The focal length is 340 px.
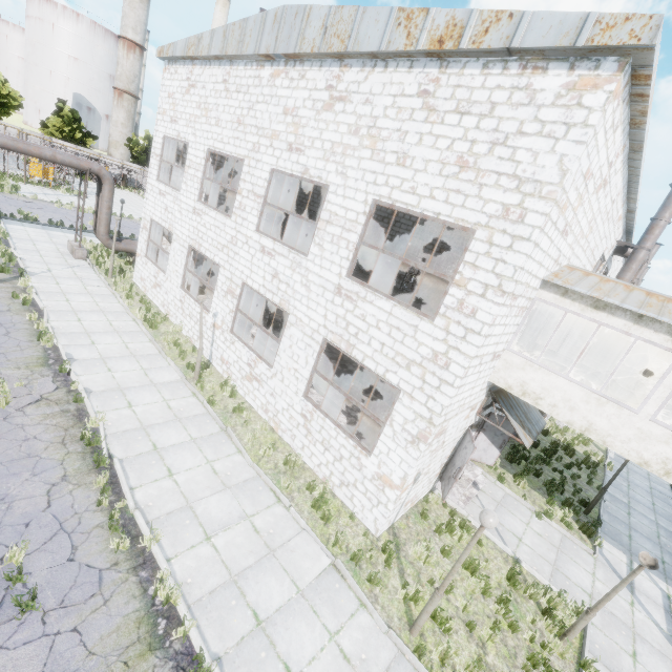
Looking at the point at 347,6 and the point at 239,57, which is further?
the point at 239,57

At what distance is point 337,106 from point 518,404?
34.6 ft

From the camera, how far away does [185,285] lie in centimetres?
1576

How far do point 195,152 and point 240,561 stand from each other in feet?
49.1

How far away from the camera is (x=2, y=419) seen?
27.3ft

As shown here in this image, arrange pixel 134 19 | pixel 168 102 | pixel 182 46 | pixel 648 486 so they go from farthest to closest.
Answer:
pixel 134 19
pixel 648 486
pixel 168 102
pixel 182 46

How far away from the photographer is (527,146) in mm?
6320

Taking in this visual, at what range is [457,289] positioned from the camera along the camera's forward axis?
7.27 m

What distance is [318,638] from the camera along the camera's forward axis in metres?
6.35

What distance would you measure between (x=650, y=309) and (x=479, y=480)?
803 cm

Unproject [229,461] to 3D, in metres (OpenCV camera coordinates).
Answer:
(-3.03, 3.57, 9.55)

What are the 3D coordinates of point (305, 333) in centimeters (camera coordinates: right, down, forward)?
(-95, -8, 1035)

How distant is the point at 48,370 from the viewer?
10.4 metres

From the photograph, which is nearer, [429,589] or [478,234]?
[478,234]

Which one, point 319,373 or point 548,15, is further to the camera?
point 319,373

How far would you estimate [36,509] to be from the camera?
22.1ft

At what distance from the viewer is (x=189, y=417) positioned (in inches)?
419

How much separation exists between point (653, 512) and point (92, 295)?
27.7 metres

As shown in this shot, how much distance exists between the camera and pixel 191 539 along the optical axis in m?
7.23

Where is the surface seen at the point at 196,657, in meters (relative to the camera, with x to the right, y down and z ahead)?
(-2.26, 5.23, 5.46)

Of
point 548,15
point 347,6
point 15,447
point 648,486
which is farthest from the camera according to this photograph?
point 648,486

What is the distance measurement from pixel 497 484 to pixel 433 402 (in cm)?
777

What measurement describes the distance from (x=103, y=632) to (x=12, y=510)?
3135 millimetres
